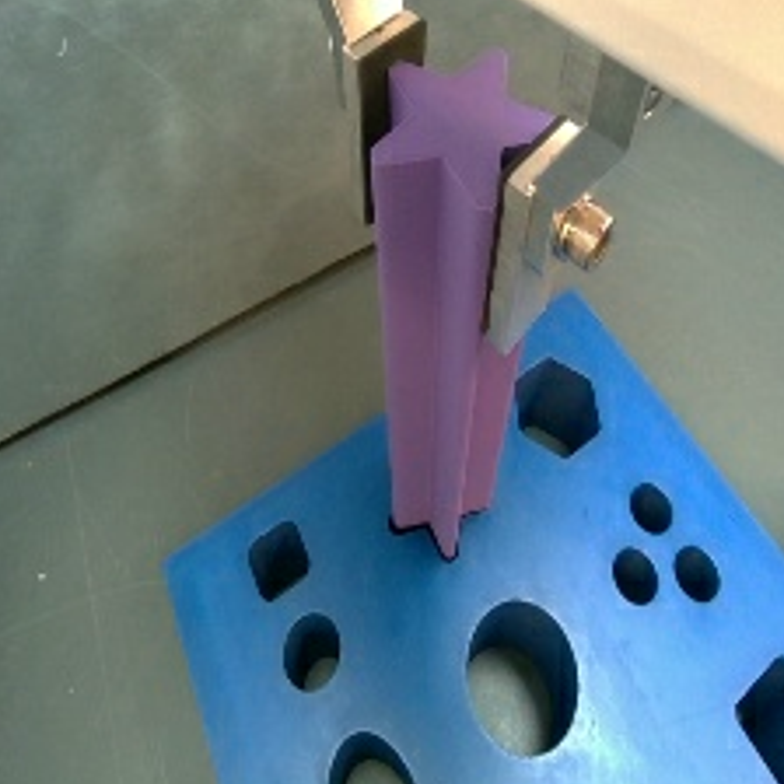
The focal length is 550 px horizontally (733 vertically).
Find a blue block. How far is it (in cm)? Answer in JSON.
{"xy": [687, 659], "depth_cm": 21.0}
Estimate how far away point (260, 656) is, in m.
0.211
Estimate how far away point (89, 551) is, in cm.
28.1
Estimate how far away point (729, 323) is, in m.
0.353
